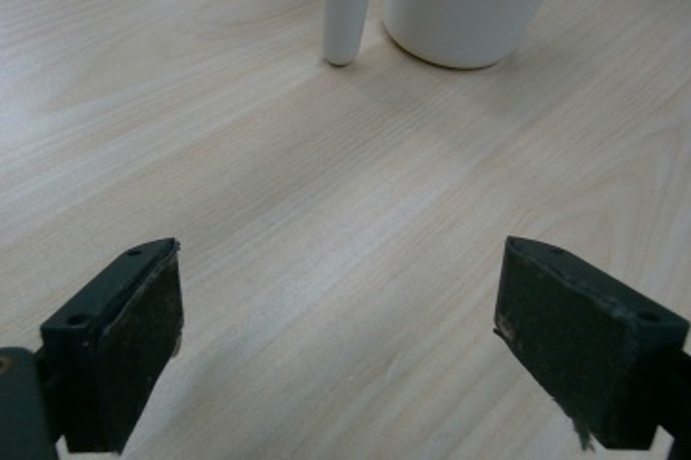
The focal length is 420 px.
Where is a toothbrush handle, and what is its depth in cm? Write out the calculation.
Pixel: (342, 41)
Endpoints: (325, 31), (362, 33)
Apparent size = sqrt((362 - 325)^2 + (33 - 31)^2) = 37 px
True size: about 1.7 cm
Depth = focal length * true size / apparent size = 420 * 1.7 / 37 = 19.3 cm
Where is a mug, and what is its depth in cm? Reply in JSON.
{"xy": [461, 33], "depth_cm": 18.7}
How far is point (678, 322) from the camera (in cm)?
6.0
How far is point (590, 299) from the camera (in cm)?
6.8
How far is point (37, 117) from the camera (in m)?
0.167
